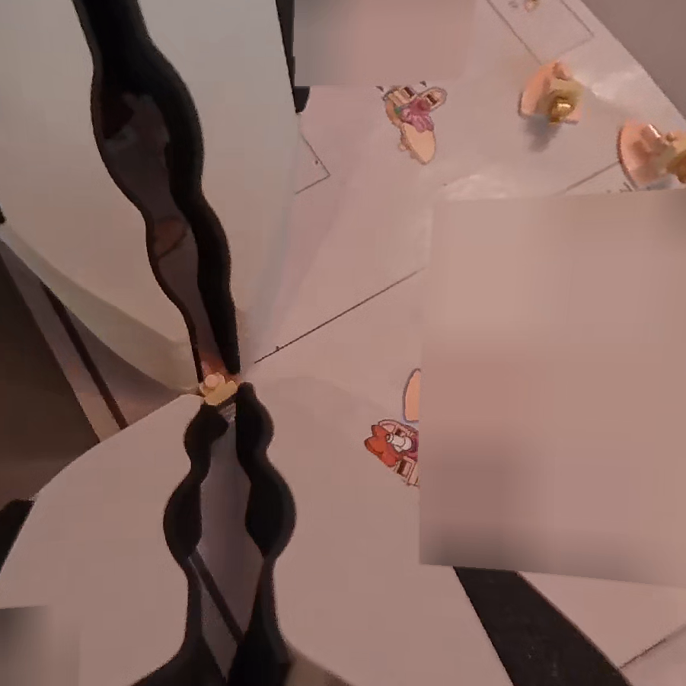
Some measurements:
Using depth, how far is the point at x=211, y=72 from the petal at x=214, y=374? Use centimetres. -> 6.1
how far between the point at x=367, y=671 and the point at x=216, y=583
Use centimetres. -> 7.3
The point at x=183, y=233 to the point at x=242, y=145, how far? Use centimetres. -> 4.4
